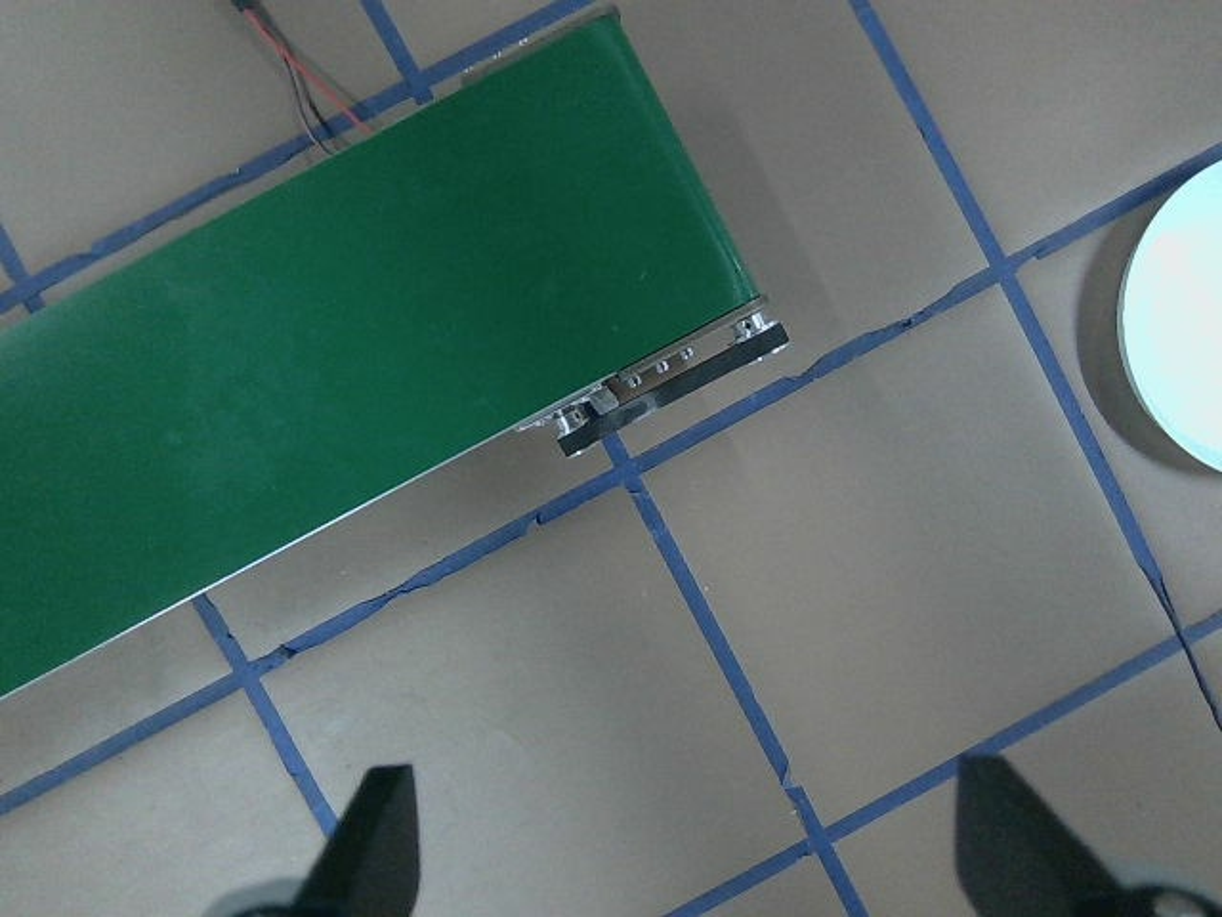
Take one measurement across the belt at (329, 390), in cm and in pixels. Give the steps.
Actual size ≈ 13.9 cm
Opposite edges: (238, 208), (381, 493)
Size in pixels = √((381 − 238)² + (493 − 208)²) = 319 px
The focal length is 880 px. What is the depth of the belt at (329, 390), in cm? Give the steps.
Distance from the camera = focal length × actual size / size in pixels = 880 × 13.9 / 319 = 38.3 cm
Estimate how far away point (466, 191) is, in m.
0.392
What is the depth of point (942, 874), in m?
0.508
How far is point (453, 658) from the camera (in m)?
0.478
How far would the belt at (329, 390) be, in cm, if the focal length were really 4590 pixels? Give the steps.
Distance from the camera = focal length × actual size / size in pixels = 4590 × 13.9 / 319 = 200.0 cm
